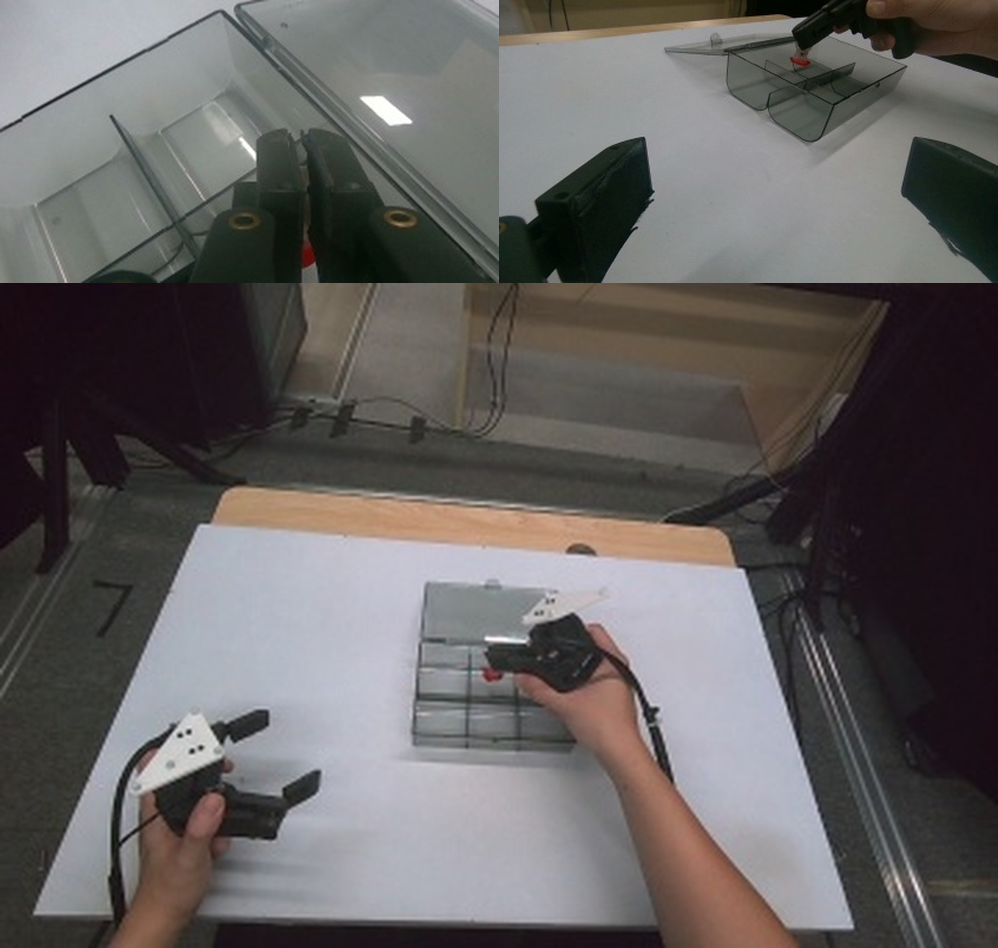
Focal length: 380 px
[request] Tell me the distance from the viewpoint to the lid @ 463,104.
A: 0.09 m
B: 0.59 m
C: 0.17 m
D: 0.32 m
[reply] C: 0.17 m
[request] Between the point at 88,97 and the point at 360,51, which is nearer the lens?
A: the point at 88,97
B: the point at 360,51
[reply] A: the point at 88,97
[request] how far apart the point at 461,226 and the lid @ 463,104
A: 0.06 m
B: 0.10 m
[reply] A: 0.06 m
[request] Nearer to camera: the point at 495,133, or the point at 51,16?
A: the point at 495,133
B: the point at 51,16
[reply] A: the point at 495,133
[request] Depth reading at the point at 86,154?
A: 0.17 m
B: 0.09 m
[reply] A: 0.17 m
[request] How far from the camera would you say the point at 470,157 is?
A: 0.27 m
B: 0.46 m
C: 0.09 m
D: 0.16 m
[reply] D: 0.16 m
[request] Please determine how far apart the point at 51,16 and the point at 360,51 are.
A: 0.91 m
B: 0.19 m
C: 0.41 m
D: 1.99 m
[reply] B: 0.19 m
